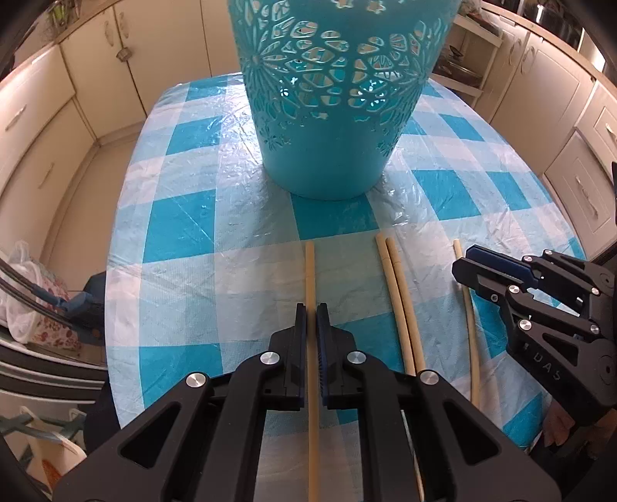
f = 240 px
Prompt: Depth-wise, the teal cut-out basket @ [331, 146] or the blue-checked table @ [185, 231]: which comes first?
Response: The teal cut-out basket.

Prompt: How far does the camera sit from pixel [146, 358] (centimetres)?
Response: 10.7 centimetres.

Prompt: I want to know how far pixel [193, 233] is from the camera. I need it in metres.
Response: 0.148 metres.

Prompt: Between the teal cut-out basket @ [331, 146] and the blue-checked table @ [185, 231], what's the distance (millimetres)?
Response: 110 millimetres.

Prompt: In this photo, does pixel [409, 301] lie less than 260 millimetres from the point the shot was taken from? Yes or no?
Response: Yes.

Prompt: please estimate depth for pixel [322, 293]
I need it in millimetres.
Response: 135 millimetres.

